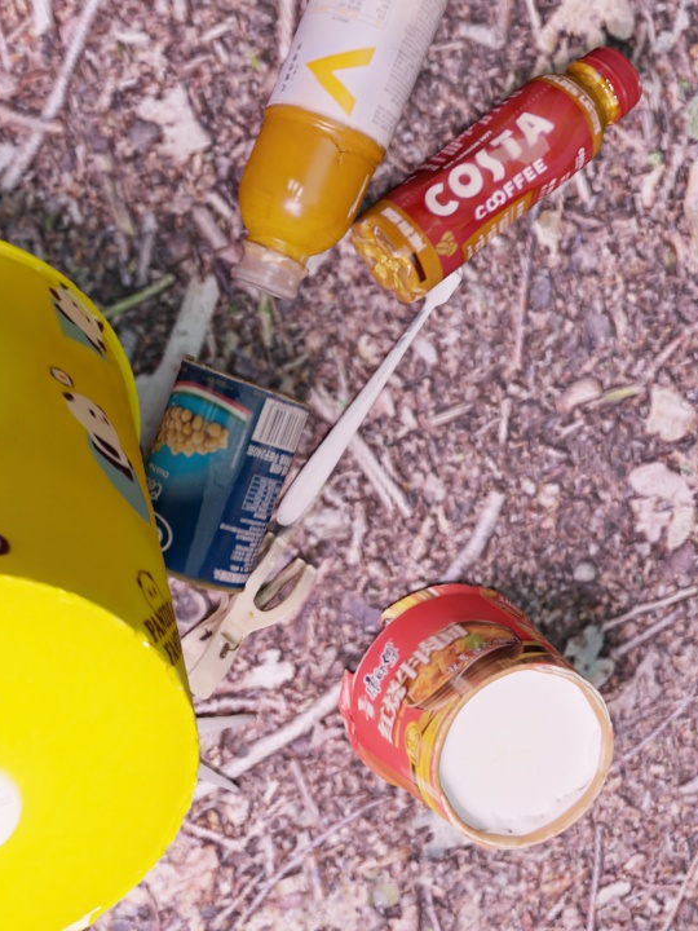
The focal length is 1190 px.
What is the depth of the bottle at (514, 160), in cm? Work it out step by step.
Opposite edges: (370, 273), (631, 63)
Actual size ≈ 18.6 cm
Size in the image = sqrt((631 - 370)^2 + (273 - 63)^2) = 335 px
Depth = focal length * actual size / size in the image = 1190 * 18.6 / 335 = 66.1 cm
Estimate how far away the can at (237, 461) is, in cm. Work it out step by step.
Opposite edges: (246, 381), (173, 576)
Actual size ≈ 11.3 cm
Size in the image = sqrt((246 - 173)^2 + (576 - 381)^2) = 208 px
Depth = focal length * actual size / size in the image = 1190 * 11.3 / 208 = 64.6 cm
